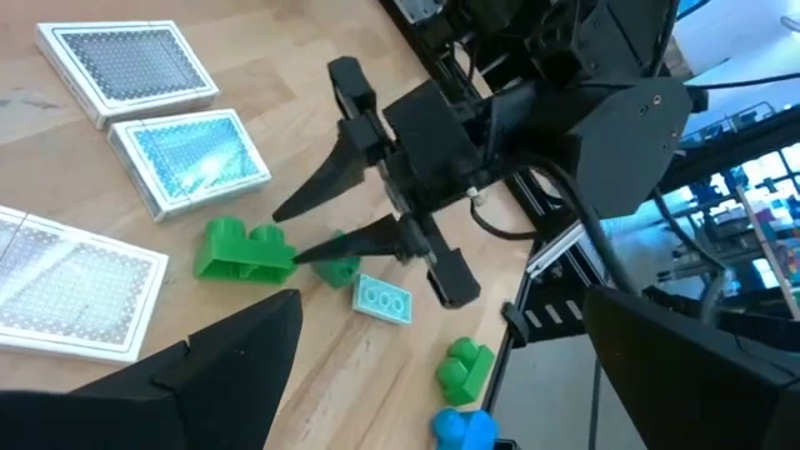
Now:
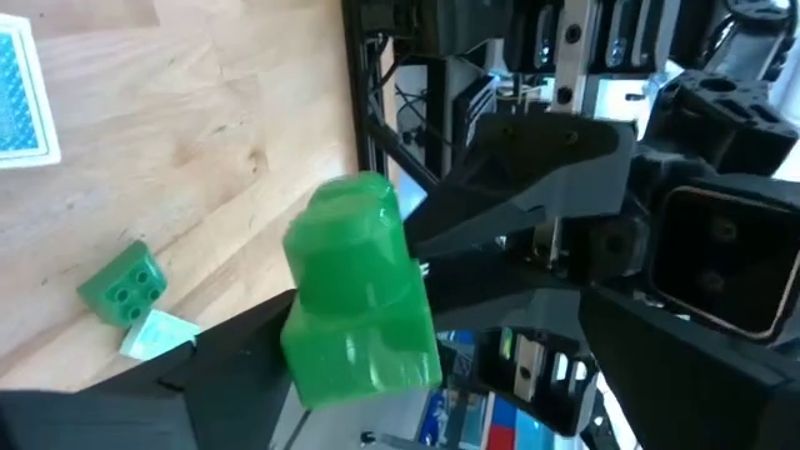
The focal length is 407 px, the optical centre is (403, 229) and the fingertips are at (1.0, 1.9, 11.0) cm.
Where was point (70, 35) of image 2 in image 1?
[256, 117]
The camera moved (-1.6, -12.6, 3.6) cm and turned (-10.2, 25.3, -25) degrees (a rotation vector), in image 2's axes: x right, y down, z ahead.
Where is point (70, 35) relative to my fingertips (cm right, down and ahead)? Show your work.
In image 1: (256, 117)
Lens distortion: small
Without the rotation = (256, 117) rotated by (10.2, -25.3, 25) degrees = (89, -137)
Shift in y = -137 - 35 = -172 px
Pixels from centre = -137 - 229 = -366 px
Depth = (focal length * move down - pixels from centre * move ahead) / shift = (407 * (-12.6) - (-366) * 3.6) / (-172) = (-5128.2 - (-1317.6)) / (-172) = -3810.6 / (-172) = 22.2 cm
Right of the camera ~ -18.4 cm
Down from the camera ~ -10.7 cm
From the fingertips = (right, down, depth) - fingertips = (-18.4, -10.7, 22.2) - (1.0, 1.9, 11.0) = (-19.4, -12.6, 11.2) cm
Between the fingers? no
